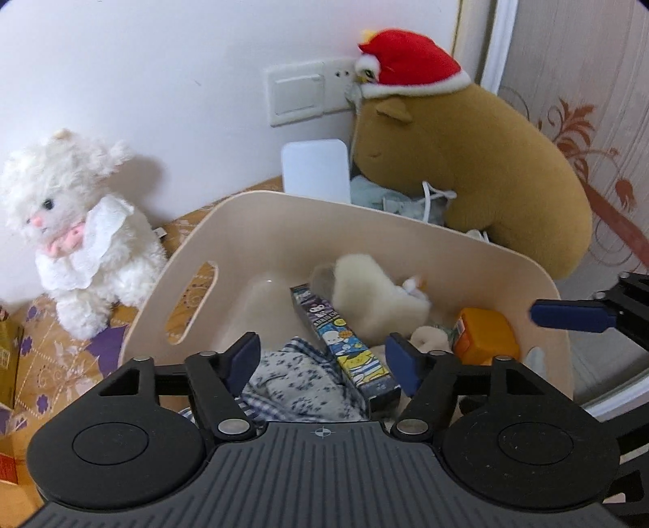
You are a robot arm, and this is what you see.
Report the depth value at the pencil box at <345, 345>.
Roughly 21.9 cm.
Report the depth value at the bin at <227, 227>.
Roughly 25.4 cm.
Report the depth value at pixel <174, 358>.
Roughly 21.5 cm.
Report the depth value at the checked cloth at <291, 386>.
Roughly 19.2 cm.
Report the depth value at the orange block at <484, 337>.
Roughly 23.0 cm.
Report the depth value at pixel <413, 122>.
Roughly 33.6 cm.
